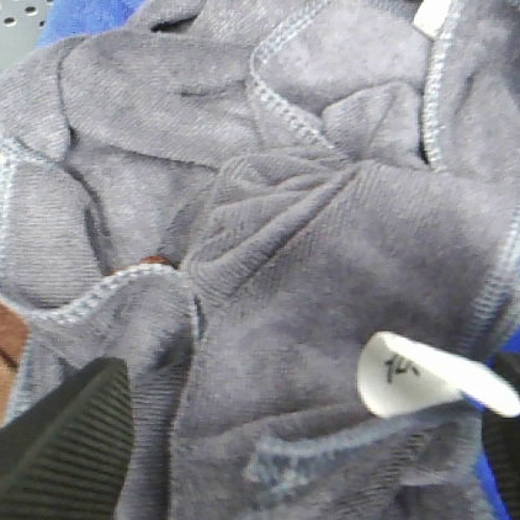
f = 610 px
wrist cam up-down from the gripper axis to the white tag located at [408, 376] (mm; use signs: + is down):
-5
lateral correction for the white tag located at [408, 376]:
right
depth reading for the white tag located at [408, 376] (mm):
120
